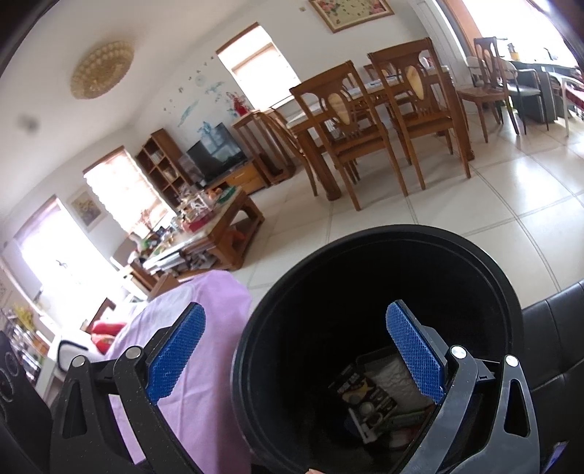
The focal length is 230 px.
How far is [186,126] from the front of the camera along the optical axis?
3415 mm

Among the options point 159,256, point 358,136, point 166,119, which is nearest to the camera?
point 358,136

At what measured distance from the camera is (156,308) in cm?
44.8

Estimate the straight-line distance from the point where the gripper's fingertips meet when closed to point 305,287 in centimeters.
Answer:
15.2

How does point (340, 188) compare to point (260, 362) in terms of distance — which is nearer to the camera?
point (260, 362)

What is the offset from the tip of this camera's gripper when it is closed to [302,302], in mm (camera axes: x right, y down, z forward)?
(12, 37, 152)

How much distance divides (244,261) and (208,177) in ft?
7.90

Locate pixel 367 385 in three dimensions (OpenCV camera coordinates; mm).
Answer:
(125, 235, 308)

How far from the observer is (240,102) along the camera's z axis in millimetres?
2702

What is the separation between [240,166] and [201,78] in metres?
1.78

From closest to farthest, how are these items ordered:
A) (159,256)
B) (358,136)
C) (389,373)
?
(389,373), (358,136), (159,256)

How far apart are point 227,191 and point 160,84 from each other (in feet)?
10.06

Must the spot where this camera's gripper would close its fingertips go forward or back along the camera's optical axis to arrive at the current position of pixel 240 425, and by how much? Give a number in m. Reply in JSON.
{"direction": "forward", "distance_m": 0.029}

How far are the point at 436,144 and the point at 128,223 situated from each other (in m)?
4.74

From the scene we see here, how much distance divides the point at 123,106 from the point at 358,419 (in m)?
4.82

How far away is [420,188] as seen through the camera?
1.48 metres

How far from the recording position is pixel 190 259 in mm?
2346

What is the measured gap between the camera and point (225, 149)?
331.2 centimetres

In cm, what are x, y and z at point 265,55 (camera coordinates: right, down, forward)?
(-39.8, -282.0, 250.3)

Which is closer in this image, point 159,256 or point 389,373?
point 389,373

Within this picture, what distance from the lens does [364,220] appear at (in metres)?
1.56

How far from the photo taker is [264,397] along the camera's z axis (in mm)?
206

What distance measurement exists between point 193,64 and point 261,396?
4.29 meters

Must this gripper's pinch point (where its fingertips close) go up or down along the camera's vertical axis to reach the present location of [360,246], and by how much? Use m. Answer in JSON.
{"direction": "up", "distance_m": 0.034}

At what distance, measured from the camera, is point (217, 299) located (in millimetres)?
367

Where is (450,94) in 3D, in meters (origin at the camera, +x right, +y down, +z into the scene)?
(1.026, -0.975, 0.950)

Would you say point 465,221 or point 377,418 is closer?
point 377,418
